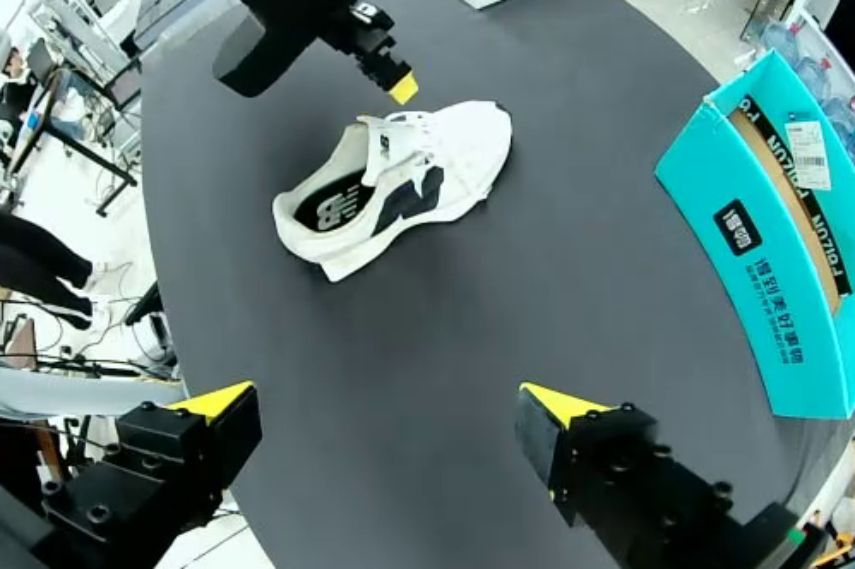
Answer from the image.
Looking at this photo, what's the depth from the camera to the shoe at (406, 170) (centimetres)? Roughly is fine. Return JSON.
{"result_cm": 34}

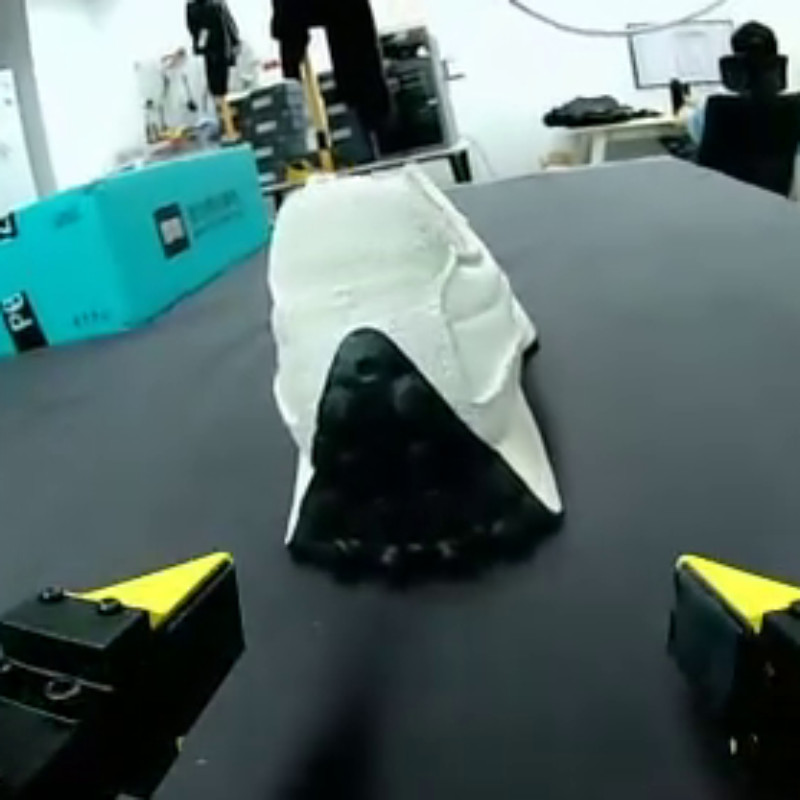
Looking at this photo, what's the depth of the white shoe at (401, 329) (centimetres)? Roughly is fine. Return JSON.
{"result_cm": 16}

